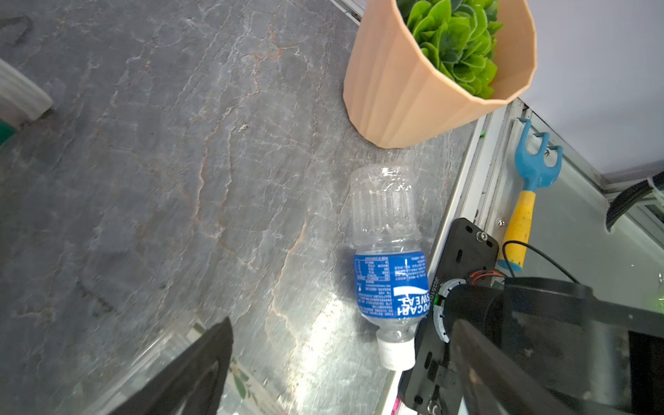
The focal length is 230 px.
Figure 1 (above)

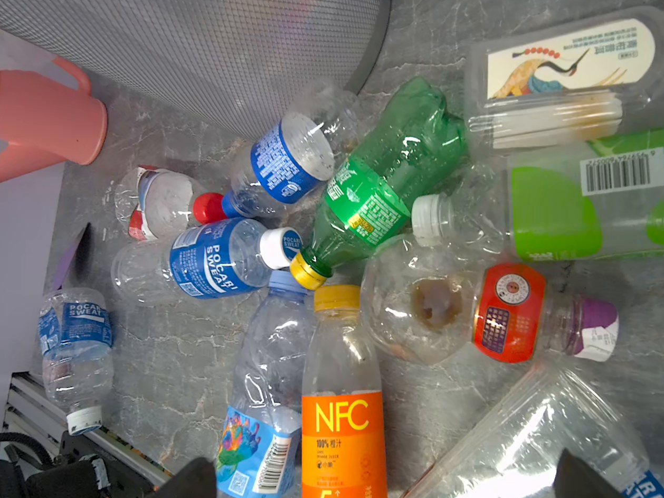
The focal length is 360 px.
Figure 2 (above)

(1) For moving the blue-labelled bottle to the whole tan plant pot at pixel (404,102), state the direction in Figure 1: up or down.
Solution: up
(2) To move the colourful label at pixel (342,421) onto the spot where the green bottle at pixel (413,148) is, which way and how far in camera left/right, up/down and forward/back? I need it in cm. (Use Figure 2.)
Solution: 4.6 right; 16.6 up; 0.1 forward
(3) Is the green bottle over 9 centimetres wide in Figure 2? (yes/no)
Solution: no
